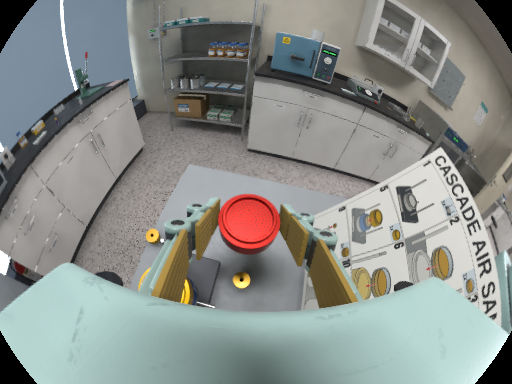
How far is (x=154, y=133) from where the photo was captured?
6.116 feet

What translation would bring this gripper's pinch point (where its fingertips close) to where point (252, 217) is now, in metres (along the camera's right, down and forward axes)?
(0.003, -0.001, 0.013)

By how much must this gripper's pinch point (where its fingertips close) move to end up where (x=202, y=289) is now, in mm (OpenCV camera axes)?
(-79, 126, 47)

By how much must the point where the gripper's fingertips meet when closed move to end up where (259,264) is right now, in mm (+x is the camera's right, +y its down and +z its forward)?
(13, 99, 101)

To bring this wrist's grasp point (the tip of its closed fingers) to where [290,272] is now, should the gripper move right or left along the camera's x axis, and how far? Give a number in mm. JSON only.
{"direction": "right", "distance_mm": 70}

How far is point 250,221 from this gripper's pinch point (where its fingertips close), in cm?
1.0

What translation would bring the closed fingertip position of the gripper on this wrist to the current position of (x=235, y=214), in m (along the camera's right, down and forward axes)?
(-0.018, -0.004, 0.013)

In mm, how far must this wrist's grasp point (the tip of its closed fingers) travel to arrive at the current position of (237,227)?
18

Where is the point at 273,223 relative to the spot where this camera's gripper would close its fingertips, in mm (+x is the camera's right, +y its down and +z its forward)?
(27, 6, 6)

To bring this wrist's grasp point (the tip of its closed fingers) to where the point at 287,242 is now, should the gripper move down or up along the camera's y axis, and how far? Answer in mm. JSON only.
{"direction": "down", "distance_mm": 20}

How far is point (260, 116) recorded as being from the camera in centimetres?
137.7

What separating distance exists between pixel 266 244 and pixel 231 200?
2.83 inches

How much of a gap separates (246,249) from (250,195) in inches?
2.75

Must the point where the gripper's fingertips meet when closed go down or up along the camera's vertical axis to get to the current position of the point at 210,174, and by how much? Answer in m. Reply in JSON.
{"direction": "up", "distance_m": 0.074}

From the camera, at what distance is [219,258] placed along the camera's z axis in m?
0.296

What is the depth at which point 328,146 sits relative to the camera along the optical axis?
1.467 m

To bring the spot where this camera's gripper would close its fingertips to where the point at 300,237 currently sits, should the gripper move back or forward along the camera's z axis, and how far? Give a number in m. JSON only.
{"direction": "back", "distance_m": 0.059}

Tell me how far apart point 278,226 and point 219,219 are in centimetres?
7.1

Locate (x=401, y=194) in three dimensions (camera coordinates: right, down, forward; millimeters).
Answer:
(220, 4, 201)

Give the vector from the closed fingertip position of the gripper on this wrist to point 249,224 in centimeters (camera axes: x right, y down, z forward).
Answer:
(-0.1, 0.7, 0.7)
